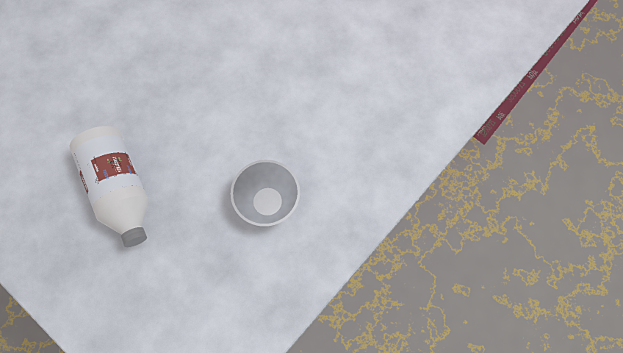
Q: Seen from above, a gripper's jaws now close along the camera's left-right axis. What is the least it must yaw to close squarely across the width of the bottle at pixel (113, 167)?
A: 27°
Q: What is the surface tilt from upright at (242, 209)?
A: 28°
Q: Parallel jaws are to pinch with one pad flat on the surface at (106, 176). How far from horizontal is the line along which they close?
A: 85°
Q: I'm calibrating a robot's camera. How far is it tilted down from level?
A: 71°
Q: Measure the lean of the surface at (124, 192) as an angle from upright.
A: 63°
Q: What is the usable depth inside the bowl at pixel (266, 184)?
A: 4 cm
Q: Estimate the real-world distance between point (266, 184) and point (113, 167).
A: 20 cm
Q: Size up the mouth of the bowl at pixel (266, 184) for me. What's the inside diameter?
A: 8 cm
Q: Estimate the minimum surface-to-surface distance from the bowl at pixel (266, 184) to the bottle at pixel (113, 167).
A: 11 cm
